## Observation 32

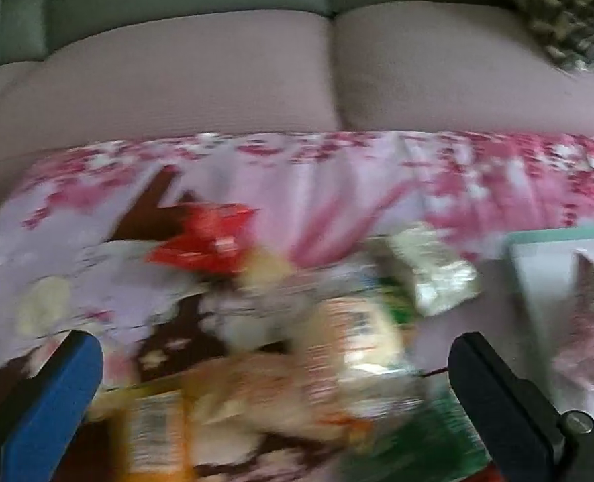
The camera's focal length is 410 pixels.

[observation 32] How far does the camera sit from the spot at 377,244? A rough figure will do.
31cm

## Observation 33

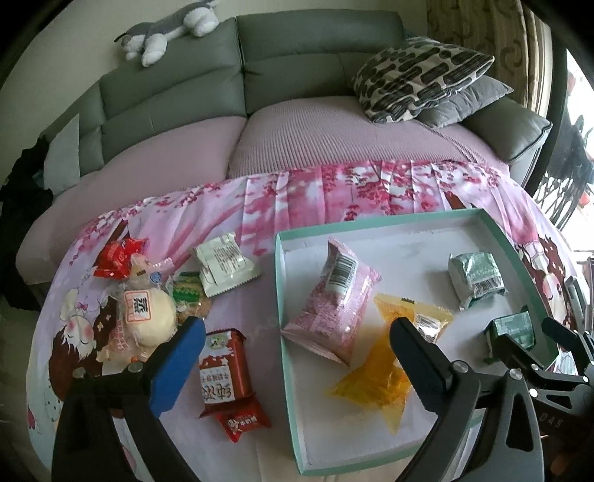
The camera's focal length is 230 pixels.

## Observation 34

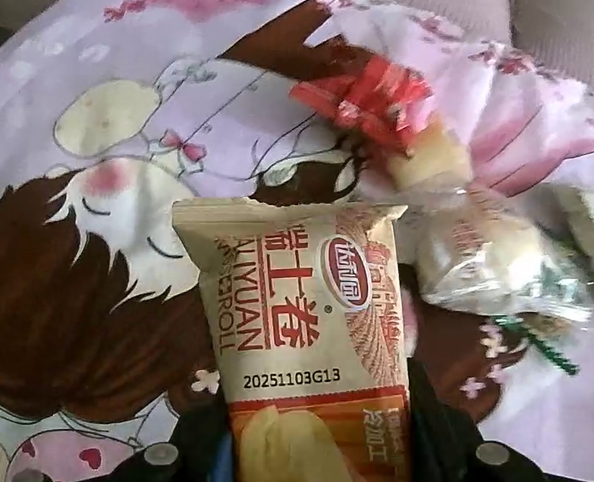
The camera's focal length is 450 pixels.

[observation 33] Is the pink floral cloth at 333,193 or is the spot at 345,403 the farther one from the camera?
the pink floral cloth at 333,193

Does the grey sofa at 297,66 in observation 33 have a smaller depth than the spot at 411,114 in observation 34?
no

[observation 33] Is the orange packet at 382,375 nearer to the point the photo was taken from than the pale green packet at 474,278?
yes

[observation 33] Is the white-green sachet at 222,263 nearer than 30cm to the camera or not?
yes

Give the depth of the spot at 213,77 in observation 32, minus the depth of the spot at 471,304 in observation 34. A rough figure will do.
42cm

